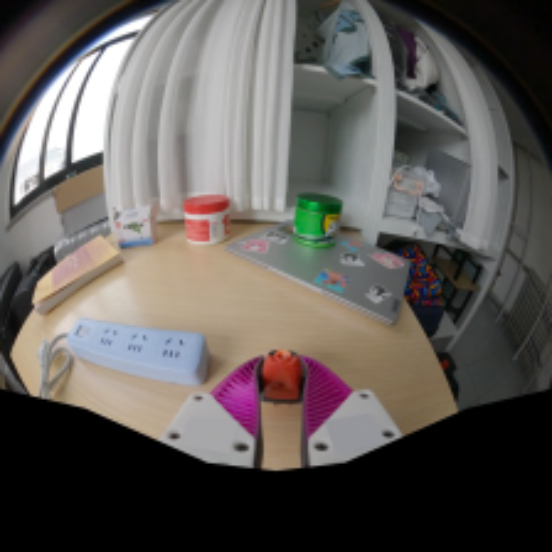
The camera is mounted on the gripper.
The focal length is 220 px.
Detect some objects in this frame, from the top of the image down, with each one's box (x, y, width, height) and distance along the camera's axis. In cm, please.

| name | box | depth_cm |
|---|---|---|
| white plastic bag | [414, 168, 27, 29] | 50.5 |
| small white box | [384, 187, 35, 32] | 53.2 |
| green jar | [293, 192, 50, 54] | 37.5 |
| white jar with red lid | [185, 195, 44, 49] | 38.9 |
| cardboard box | [113, 205, 45, 44] | 39.8 |
| gray laptop | [227, 222, 182, 103] | 31.7 |
| colorful bag | [397, 244, 44, 62] | 66.4 |
| white power strip | [67, 318, 142, 66] | 16.6 |

